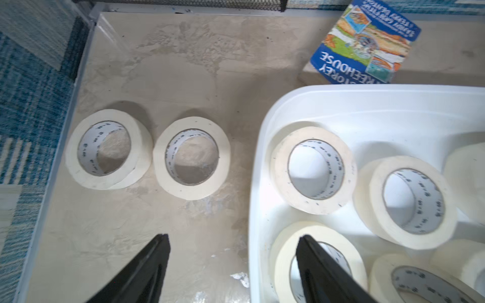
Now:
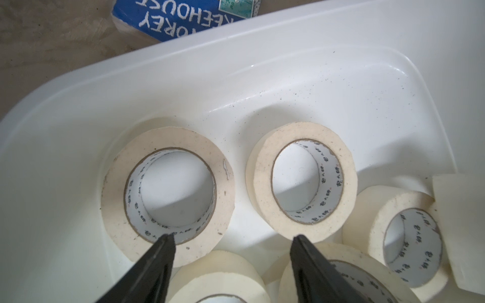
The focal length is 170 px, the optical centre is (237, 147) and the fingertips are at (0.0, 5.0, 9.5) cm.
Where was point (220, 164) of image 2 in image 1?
[350, 162]
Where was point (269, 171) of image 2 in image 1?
[383, 181]
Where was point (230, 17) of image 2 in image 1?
[372, 78]
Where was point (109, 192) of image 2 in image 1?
[282, 151]
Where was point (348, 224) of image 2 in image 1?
[440, 252]
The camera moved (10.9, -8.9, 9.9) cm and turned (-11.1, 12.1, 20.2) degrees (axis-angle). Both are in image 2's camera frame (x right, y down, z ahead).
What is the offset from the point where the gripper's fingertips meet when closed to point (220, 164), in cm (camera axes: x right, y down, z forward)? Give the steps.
Match in image 1: (350, 162)
Lens distortion: small
With the camera's turn undone = (350, 162) rotated by (11.1, -12.1, -20.2) degrees = (299, 99)
Disparity in x = 299 - 220 = 79 px
Pixels from centre = 299 - 237 = 62 px
Depth = (focal length * move right - pixels from centre * move ahead) / disparity = (170 * 10.9 - 62 * 9.9) / 79 = (1853 - 613.8) / 79 = 1239.2 / 79 = 15.7 cm
Right of the camera ≈ -1.5 cm
Down from the camera ≈ 1.4 cm
From the fingertips = (right, down, depth) - fingertips = (-1.5, 1.4, 15.7) - (0.0, 5.0, 9.5) = (-1.5, -3.6, 6.2) cm
Between the fingers? no
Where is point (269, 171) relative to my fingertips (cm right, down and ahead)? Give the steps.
Match in image 1: (383, 181)
Lens distortion: small
With the camera's turn undone = (383, 181) rotated by (11.1, -12.1, -20.2) degrees = (328, 106)
Disparity in y = 106 - 171 = -65 px
Pixels from centre = 106 - 147 = -41 px
Depth = (focal length * move down - pixels from centre * move ahead) / disparity = (170 * (-8.9) - (-41) * 9.9) / (-65) = (-1513 - (-405.9)) / (-65) = -1107.1 / (-65) = 17.0 cm
Right of the camera ≈ 3.2 cm
Down from the camera ≈ 2.2 cm
From the fingertips = (right, down, depth) - fingertips = (3.2, 2.2, 17.0) - (0.0, 5.0, 9.5) = (3.2, -2.8, 7.5) cm
Between the fingers? no
